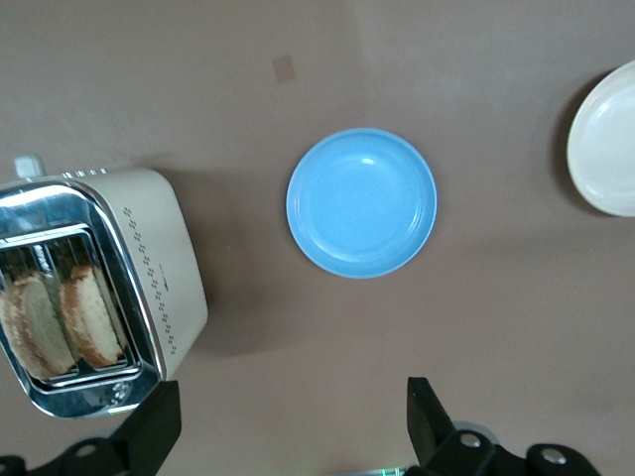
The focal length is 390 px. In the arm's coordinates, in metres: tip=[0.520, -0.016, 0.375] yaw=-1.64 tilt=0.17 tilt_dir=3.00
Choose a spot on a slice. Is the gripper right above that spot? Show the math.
Slice: pixel (32, 327)
Going straight down, the gripper lands at: (316, 217)
Gap right in the image ≈ -0.250 m
Gap up in the image ≈ -0.054 m
Image right, in the arm's axes = (cos(yaw), sin(yaw)) = (cos(-1.64), sin(-1.64)) = (-0.069, -0.998)
Image up, in the arm's axes = (-sin(yaw), cos(yaw)) = (0.998, -0.069)
Move = gap right × image right + gap up × image up = -0.250 × (-0.069, -0.998) + (-0.054) × (0.998, -0.069) = (-0.037, 0.253) m
Goal = tip + move = (0.520, -0.016) + (-0.037, 0.253) = (0.483, 0.237) m
Distance to move = √((-0.037)² + 0.253²) = 0.256 m
Lined up (within 0.02 m)? 0.256 ≥ 0.02, so no
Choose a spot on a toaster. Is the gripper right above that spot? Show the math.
Toaster: pixel (115, 222)
Going straight down, the gripper lands at: (316, 217)
Gap right in the image ≈ -0.188 m
Gap up in the image ≈ 0.030 m
Image right, in the arm's axes = (cos(yaw), sin(yaw)) = (cos(-1.64), sin(-1.64)) = (-0.069, -0.998)
Image up, in the arm's axes = (-sin(yaw), cos(yaw)) = (0.998, -0.069)
Move = gap right × image right + gap up × image up = -0.188 × (-0.069, -0.998) + 0.030 × (0.998, -0.069) = (0.043, 0.186) m
Goal = tip + move = (0.520, -0.016) + (0.043, 0.186) = (0.563, 0.170) m
Distance to move = √(0.043² + 0.186²) = 0.191 m
Lined up (within 0.02 m)? 0.191 ≥ 0.02, so no
